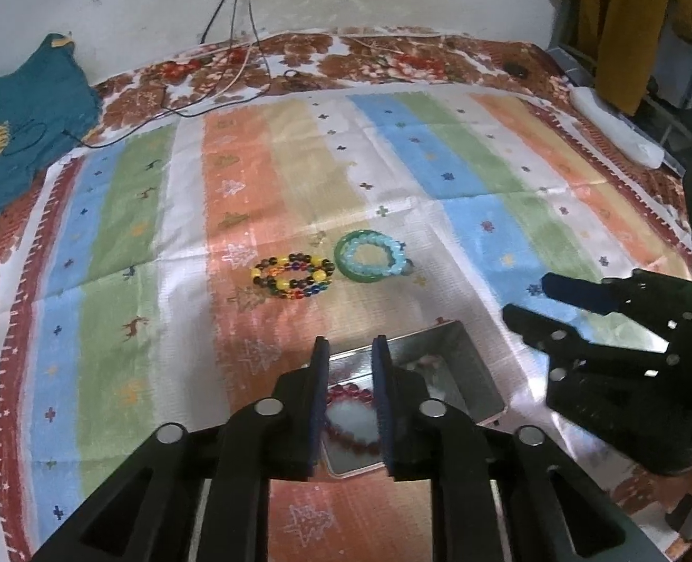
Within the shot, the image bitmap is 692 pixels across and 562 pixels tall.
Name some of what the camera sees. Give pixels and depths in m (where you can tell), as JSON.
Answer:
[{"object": "striped cloth", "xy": [133, 290], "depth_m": 0.329}, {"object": "green bangle", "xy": [370, 258]}, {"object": "teal garment", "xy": [33, 116]}, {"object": "floral sheet", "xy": [397, 53], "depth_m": 0.767}, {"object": "red bead bracelet", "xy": [349, 416]}, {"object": "metal tin", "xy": [470, 369], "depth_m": 0.250}]

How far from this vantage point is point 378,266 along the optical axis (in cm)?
37.2

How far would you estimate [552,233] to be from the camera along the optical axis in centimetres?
42.7

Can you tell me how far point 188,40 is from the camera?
0.684 m

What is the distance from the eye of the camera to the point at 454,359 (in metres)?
0.274

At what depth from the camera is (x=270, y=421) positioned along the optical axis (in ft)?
0.233

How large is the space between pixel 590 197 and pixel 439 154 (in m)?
0.333

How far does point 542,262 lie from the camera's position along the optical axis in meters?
0.393

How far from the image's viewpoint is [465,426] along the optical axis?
0.221 feet

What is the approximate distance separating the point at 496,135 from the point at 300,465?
718 millimetres

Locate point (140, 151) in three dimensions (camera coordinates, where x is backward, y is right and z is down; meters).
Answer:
(-0.499, -0.399, -0.245)

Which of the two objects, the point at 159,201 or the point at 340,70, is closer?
the point at 159,201

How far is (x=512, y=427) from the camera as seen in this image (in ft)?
0.837

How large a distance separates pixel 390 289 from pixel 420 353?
0.094 meters

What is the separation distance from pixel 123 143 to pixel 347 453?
2.289 ft

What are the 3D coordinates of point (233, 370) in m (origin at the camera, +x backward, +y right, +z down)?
(-0.286, -0.106, 0.085)

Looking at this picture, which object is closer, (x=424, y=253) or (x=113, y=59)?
(x=424, y=253)

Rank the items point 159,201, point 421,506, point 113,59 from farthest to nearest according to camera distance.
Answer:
point 113,59
point 159,201
point 421,506
